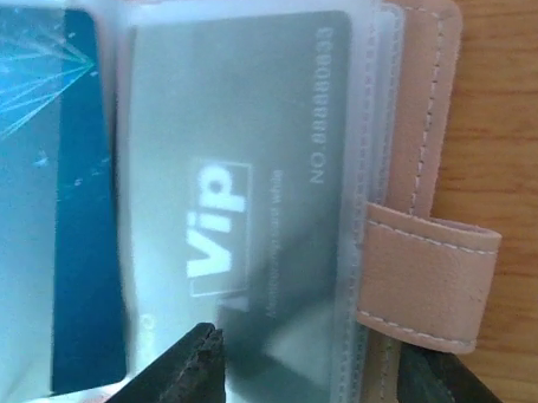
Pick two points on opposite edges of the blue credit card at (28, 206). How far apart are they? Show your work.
Real span ~ 9.2 cm
Edge pixels: (28, 8), (28, 400)
Span in pixels = 400 - 8 = 392 px
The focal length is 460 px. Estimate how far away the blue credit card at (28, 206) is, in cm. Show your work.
Distance = focal length * real span / span in pixels = 460 * 9.2 / 392 = 10.8 cm
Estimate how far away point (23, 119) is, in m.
0.103
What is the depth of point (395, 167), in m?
0.090
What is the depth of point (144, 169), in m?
0.102
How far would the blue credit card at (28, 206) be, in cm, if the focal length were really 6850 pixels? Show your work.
Distance = focal length * real span / span in pixels = 6850 * 9.2 / 392 = 160.8 cm
